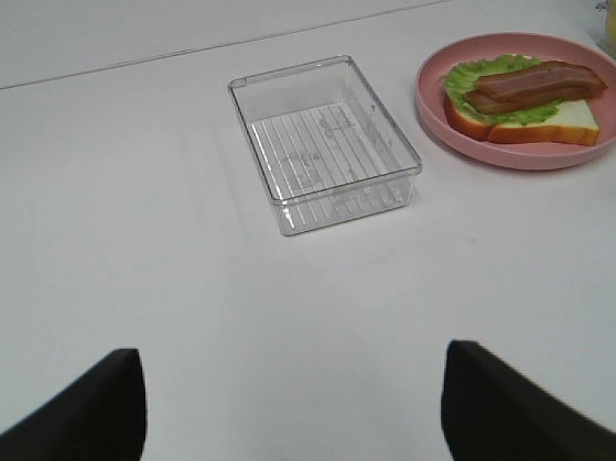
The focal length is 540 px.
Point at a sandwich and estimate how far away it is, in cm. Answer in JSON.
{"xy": [508, 98], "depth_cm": 52.8}
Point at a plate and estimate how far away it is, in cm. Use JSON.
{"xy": [614, 109], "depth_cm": 54.0}
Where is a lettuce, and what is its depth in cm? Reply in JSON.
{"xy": [464, 74], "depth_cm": 57.3}
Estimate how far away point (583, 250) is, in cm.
44.8
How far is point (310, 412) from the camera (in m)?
0.371
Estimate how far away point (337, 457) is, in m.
0.351
